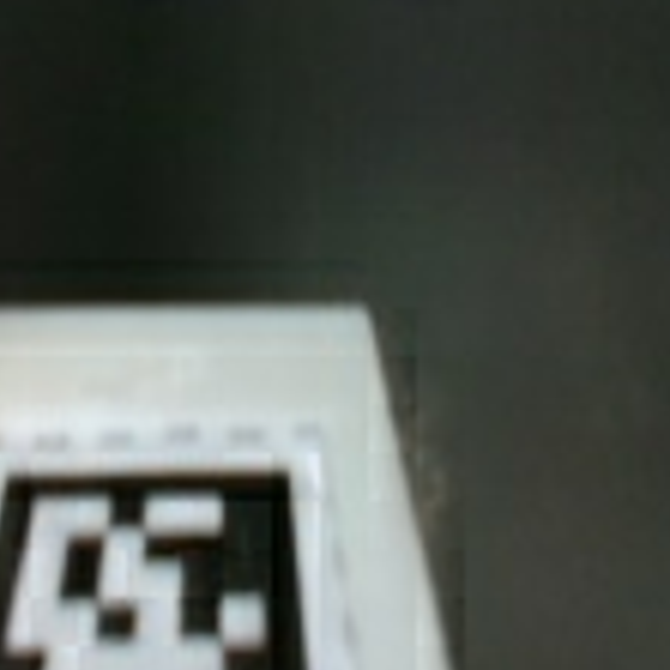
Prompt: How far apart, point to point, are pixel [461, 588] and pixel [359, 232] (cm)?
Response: 3.7 centimetres

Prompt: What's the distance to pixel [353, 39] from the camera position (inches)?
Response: 4.8 inches

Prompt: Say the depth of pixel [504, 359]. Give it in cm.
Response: 13.7 centimetres

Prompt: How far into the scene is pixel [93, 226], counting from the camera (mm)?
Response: 125 millimetres

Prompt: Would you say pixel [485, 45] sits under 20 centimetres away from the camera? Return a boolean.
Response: True

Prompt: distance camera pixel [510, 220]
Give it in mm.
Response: 131 millimetres

